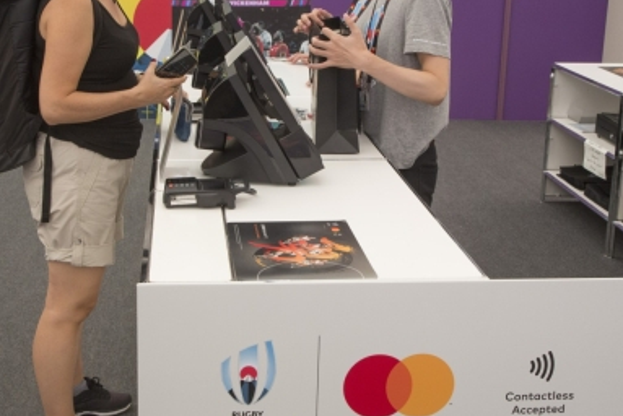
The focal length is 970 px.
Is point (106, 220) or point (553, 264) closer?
point (106, 220)

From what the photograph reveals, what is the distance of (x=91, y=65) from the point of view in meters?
2.21

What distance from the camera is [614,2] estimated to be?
6.65 meters

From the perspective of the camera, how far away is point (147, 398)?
6.25 ft

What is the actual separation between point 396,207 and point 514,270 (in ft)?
6.25

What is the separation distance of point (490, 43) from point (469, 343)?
5.14 metres

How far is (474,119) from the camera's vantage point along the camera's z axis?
695 cm

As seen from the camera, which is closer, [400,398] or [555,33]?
[400,398]

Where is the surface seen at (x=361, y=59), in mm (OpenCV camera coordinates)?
(132, -389, 2526)

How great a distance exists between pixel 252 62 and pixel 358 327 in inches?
34.6

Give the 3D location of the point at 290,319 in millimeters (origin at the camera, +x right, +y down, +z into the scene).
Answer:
(-41, 215, 1889)

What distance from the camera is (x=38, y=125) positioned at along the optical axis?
224 centimetres

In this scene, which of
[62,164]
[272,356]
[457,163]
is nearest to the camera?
[272,356]

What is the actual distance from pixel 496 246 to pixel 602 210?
52 cm

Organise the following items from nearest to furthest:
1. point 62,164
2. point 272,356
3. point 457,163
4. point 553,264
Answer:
point 272,356
point 62,164
point 553,264
point 457,163

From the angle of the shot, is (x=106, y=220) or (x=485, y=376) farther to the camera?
(x=106, y=220)

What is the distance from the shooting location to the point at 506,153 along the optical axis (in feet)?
20.0

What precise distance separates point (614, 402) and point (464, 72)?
506 centimetres

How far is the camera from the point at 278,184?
8.51 ft

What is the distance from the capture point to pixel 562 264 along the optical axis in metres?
4.30

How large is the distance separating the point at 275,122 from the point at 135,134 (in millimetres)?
395

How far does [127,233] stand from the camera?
4478 millimetres

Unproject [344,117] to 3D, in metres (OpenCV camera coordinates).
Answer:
(0.10, -0.27, 2.87)
